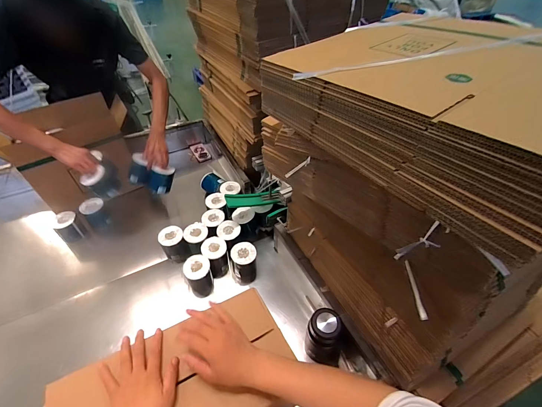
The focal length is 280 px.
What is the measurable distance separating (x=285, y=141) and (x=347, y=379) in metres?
0.475

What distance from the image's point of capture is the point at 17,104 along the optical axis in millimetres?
2024

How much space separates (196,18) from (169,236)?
2.694 feet

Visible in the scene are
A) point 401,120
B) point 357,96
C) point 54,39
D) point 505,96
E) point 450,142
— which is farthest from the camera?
point 54,39

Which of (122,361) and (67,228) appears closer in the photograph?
(122,361)

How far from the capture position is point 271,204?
111.6cm

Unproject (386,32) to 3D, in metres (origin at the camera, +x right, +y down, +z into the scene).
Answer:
(0.266, -0.393, 0.641)

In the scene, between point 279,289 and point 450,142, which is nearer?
point 450,142

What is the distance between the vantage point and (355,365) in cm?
89.2

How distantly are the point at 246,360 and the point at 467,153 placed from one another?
436 millimetres

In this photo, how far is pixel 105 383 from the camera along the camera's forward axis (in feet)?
1.518

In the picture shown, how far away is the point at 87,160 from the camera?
0.992 metres

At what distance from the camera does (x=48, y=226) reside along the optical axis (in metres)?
1.081

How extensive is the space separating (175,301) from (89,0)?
108.3 centimetres

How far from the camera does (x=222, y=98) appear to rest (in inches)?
45.19

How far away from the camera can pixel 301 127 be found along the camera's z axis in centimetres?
58.5

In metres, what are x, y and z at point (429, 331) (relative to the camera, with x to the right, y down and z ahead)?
(0.346, 0.278, 0.616)

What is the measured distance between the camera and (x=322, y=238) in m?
0.852

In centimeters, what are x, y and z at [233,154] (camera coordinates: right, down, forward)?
(-17.1, -22.3, 126.6)

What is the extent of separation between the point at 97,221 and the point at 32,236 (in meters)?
0.228

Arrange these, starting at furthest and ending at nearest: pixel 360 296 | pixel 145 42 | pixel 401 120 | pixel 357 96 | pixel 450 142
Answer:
pixel 145 42, pixel 360 296, pixel 357 96, pixel 401 120, pixel 450 142

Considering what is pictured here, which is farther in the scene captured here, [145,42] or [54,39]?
[145,42]

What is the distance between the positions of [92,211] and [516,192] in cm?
132.1
